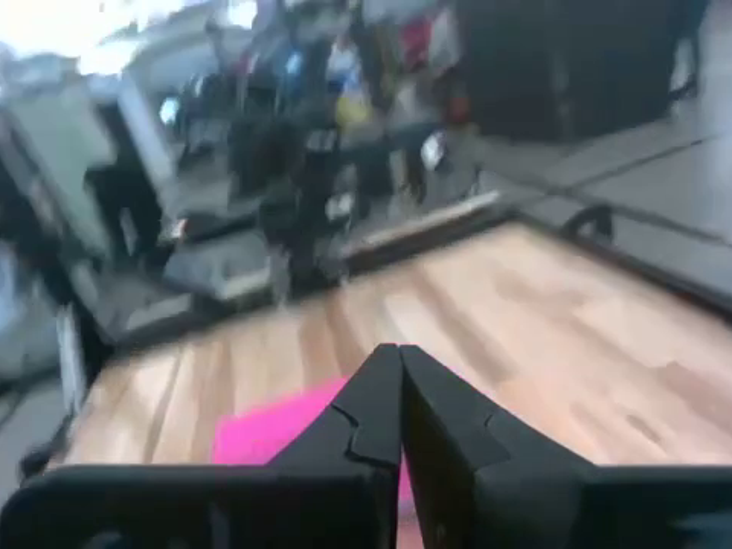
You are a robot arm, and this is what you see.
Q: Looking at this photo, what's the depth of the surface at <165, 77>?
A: around 3.62m
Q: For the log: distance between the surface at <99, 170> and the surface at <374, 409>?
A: around 3.69m
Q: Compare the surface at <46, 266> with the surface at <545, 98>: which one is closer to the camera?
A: the surface at <46, 266>
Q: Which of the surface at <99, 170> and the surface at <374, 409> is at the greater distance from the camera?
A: the surface at <99, 170>
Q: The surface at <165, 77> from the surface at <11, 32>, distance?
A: around 1.12m
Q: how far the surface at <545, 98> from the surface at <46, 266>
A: around 4.05m
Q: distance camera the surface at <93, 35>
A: around 3.54m
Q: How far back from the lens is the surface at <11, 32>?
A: around 3.49m
